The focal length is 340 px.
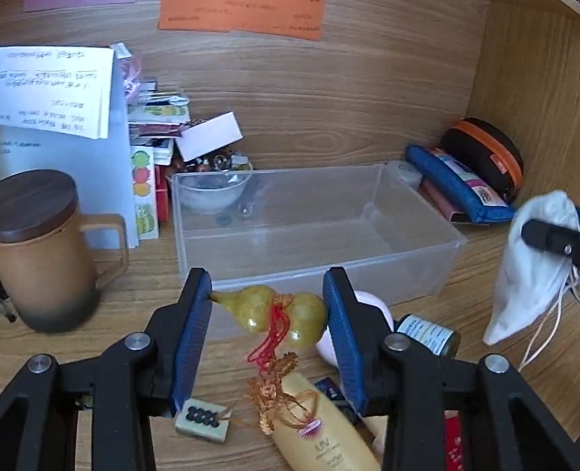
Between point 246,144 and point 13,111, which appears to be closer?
point 13,111

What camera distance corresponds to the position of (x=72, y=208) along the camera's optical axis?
0.20 meters

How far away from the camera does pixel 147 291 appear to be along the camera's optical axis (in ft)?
0.98

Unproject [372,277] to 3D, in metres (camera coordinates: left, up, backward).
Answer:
(-0.069, -0.036, -0.278)

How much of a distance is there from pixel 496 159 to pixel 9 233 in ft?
1.87

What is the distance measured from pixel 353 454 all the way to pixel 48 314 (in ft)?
0.80

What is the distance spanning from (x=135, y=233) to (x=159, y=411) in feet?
1.00

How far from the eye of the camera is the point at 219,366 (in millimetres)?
251

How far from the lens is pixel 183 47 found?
0.35 metres

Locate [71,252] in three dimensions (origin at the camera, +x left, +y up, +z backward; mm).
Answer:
(159, -17, -212)

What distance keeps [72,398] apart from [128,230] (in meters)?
0.30

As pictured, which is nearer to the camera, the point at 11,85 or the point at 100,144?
the point at 11,85

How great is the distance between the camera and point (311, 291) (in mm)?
261

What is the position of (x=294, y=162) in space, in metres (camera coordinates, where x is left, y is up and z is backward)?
(-0.008, 0.109, -0.498)

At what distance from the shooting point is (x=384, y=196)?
1.363 ft

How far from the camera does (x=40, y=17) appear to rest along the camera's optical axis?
0.833ft

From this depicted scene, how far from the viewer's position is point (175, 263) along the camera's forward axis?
1.098ft

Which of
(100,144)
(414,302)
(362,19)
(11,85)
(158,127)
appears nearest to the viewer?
(11,85)

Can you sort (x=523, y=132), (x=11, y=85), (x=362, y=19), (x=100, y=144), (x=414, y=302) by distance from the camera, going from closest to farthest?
(x=11, y=85), (x=100, y=144), (x=414, y=302), (x=362, y=19), (x=523, y=132)

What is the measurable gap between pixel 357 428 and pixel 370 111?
1.424ft

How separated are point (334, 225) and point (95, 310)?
0.29 metres

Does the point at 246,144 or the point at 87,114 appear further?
the point at 246,144

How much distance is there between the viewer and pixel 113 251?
0.33 metres
